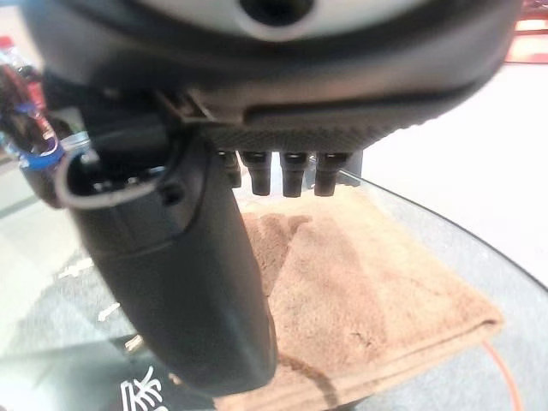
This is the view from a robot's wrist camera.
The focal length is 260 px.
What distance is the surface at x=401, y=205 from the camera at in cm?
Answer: 28.2 centimeters
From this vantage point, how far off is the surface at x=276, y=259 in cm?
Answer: 20.6 centimeters
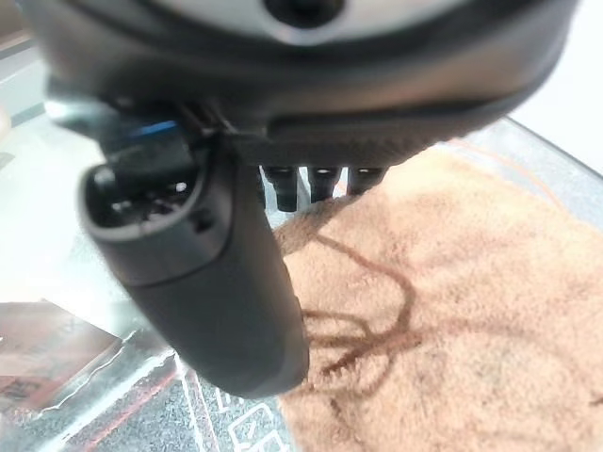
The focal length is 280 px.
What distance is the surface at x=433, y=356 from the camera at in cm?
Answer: 11.8 centimeters
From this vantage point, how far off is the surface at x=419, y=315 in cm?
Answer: 12.4 centimeters
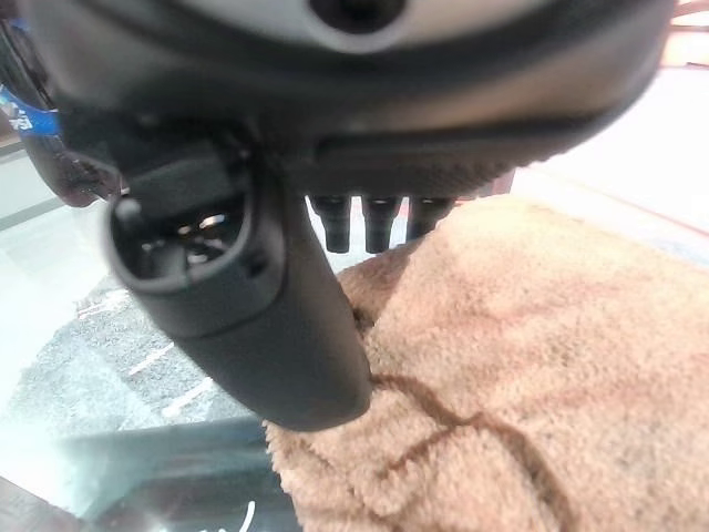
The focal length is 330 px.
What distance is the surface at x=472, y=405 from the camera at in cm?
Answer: 9.1 centimeters
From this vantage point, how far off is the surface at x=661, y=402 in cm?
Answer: 9.0 centimeters
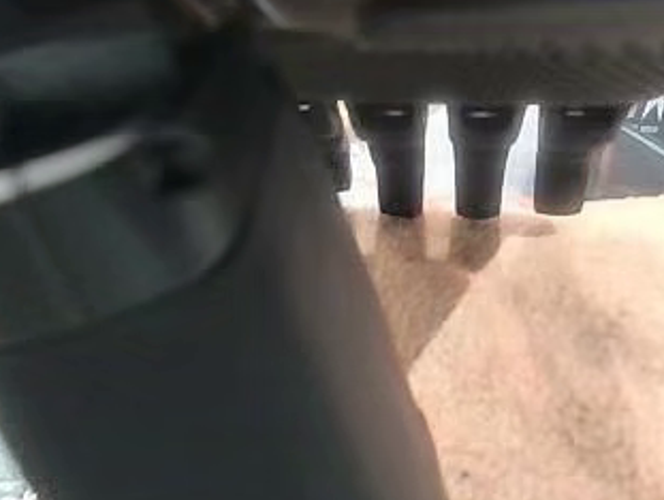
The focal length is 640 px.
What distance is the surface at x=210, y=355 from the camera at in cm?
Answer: 5.3 centimeters
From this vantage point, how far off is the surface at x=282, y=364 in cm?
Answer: 5.6 centimeters
